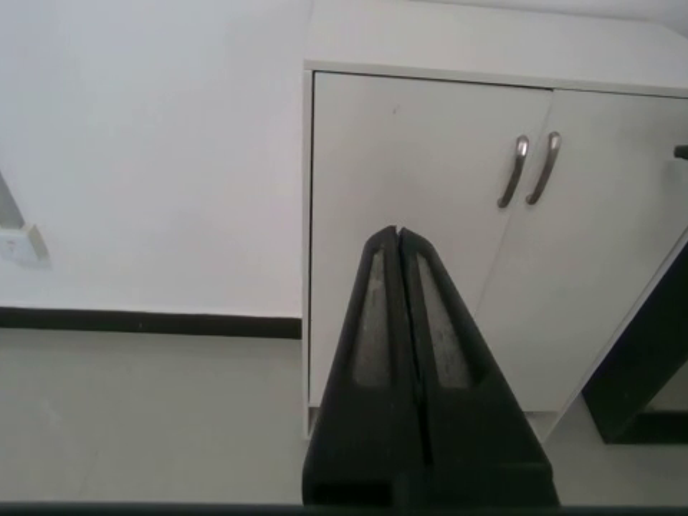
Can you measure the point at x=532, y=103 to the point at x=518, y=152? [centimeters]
Around 5 cm

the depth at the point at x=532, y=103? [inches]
Around 18 in

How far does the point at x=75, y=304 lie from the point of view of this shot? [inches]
Around 41 in

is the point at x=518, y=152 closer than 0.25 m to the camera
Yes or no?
No

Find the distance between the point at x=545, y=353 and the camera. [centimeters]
Around 75 cm

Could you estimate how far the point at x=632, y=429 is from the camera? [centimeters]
Around 94 cm

